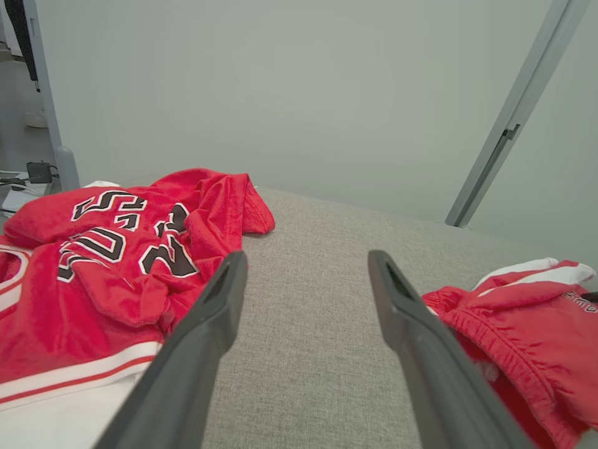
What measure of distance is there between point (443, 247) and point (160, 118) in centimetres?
63.8

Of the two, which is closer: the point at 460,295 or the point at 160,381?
the point at 160,381

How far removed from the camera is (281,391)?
0.635 ft

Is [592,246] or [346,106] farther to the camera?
[592,246]

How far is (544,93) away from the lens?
23.66 inches

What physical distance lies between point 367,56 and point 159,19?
406 millimetres

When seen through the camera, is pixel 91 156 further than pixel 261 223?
Yes

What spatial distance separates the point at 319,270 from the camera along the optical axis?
0.300 meters

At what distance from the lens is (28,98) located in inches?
71.78

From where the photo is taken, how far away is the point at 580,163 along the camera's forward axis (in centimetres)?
65.7

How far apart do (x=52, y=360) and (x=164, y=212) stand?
0.524 feet

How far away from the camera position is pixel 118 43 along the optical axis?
0.626 metres

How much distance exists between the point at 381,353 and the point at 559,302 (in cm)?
18.5

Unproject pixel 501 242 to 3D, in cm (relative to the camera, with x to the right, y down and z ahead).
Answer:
(30.6, 2.7, 44.3)

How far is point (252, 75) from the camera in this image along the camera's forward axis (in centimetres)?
63.6

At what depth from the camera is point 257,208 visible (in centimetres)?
33.6

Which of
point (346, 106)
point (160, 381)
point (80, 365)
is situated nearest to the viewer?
point (160, 381)

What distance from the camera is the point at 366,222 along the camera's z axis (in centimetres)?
41.4

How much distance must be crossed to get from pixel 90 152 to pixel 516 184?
1023mm

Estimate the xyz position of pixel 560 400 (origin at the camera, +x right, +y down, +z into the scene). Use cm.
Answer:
(15.5, 10.5, 16.3)

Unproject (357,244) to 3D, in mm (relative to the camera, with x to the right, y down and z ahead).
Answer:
(68, 24, 354)

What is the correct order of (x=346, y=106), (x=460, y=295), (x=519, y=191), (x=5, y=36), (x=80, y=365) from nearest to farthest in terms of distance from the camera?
(x=80, y=365)
(x=460, y=295)
(x=346, y=106)
(x=519, y=191)
(x=5, y=36)

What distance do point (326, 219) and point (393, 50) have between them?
1.335 ft
